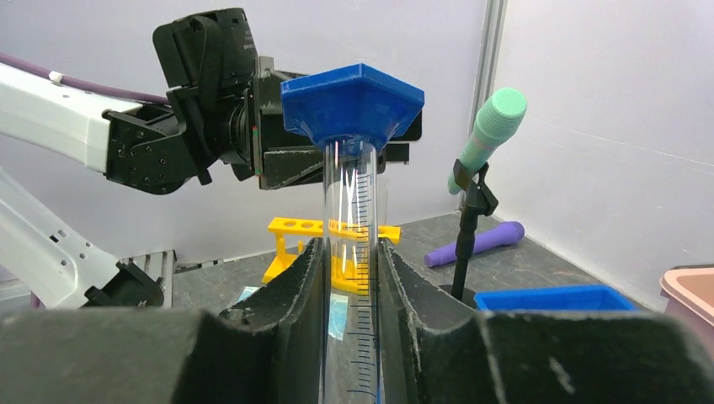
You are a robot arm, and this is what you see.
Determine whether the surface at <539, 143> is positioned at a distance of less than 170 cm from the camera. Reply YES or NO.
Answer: YES
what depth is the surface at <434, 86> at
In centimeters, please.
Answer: 81.3
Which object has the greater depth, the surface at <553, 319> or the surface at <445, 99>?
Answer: surface at <445, 99>
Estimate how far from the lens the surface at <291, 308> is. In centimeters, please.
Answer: 7.8
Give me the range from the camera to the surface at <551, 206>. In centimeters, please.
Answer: 76.6
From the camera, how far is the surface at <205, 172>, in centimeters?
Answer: 30.0
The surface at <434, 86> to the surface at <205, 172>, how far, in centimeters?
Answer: 64.0
